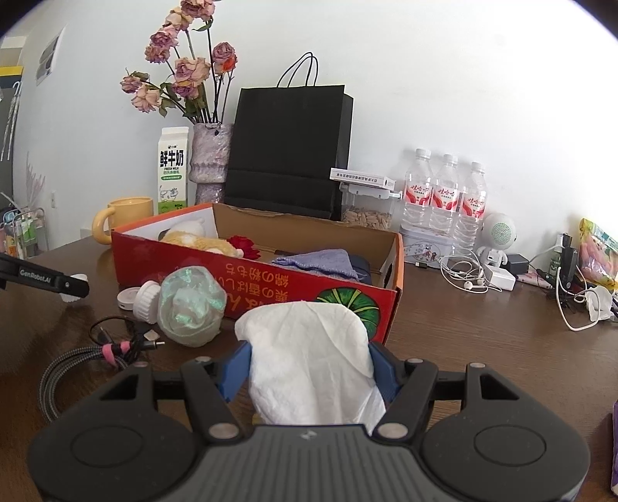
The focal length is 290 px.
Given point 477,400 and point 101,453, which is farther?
point 477,400

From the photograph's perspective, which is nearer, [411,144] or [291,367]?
[291,367]

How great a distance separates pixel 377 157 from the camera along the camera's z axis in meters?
0.60

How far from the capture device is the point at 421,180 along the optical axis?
552mm

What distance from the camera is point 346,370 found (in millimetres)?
127

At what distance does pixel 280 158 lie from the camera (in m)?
0.56

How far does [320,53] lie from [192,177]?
0.44 metres

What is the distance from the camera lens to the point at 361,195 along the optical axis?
53.3 centimetres

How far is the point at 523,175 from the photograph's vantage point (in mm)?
497

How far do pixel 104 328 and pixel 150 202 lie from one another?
323 mm

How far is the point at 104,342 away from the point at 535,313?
57.8 cm

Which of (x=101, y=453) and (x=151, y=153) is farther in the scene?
(x=151, y=153)

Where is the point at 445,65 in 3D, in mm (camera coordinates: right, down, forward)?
(311, -491, 469)

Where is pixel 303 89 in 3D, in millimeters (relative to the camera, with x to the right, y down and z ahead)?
(-12, -394, 504)

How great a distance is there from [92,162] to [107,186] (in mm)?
180

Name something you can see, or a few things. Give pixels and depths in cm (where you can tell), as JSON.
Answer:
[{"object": "crumpled white tissue", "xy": [305, 336], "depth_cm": 14.2}, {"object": "coiled cable", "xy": [78, 355]}, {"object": "red cardboard box", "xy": [270, 280], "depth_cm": 23.8}]

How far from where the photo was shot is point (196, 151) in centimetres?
60.0

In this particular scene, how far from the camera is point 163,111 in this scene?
54.4cm
